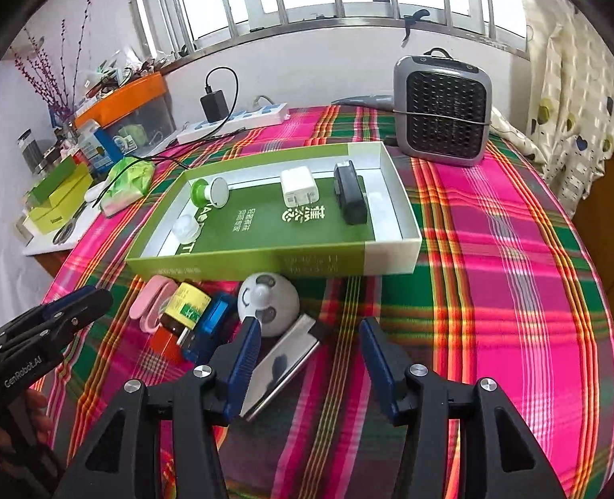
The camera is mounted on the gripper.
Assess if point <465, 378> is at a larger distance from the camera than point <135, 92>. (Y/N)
N

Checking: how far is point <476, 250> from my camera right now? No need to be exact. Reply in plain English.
About 7 inches from the camera.

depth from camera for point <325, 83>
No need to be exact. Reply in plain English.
The camera is 21 inches from point <325, 83>.

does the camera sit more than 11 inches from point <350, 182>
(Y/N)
N

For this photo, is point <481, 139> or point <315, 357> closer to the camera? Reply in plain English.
Going with point <315, 357>.

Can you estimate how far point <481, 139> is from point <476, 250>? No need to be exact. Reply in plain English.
Just about 6 inches.

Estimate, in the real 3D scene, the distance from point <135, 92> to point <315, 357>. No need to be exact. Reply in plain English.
About 28 inches apart.

